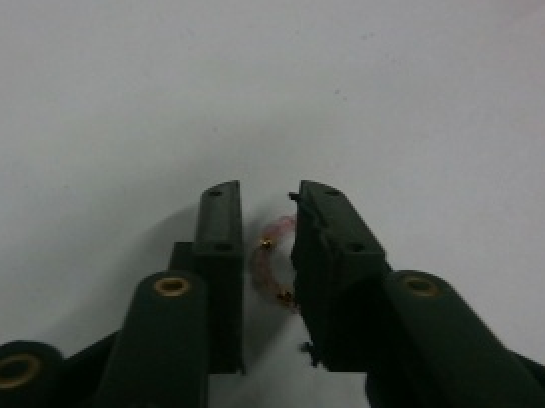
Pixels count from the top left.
* **the spot at pixel x=263, y=15 camera distance (centimeters):** 15.1
* **the spot at pixel x=233, y=87 camera distance (centimeters):** 13.7
* **the spot at pixel x=537, y=211 camera distance (centimeters):** 13.5
